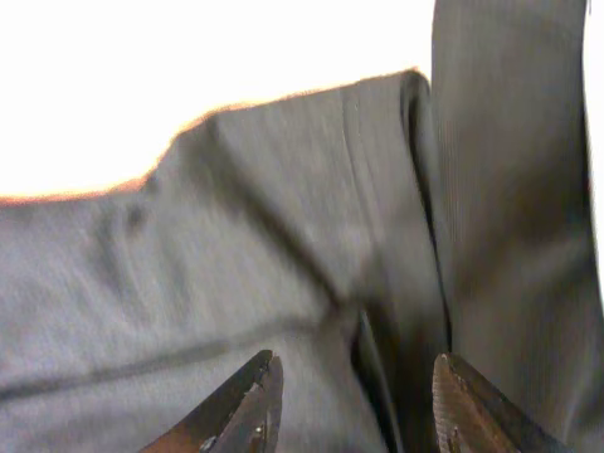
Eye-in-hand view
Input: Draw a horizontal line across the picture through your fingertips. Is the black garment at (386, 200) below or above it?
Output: The black garment at (386, 200) appears above the fingertips in the picture.
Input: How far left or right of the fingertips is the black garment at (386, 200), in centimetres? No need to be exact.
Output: Something like 1 cm right.
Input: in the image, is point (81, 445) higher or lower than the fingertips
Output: In the image, point (81, 445) appears lower than the fingertips.
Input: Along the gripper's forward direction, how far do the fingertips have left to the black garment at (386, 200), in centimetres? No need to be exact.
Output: Estimated 6 cm.
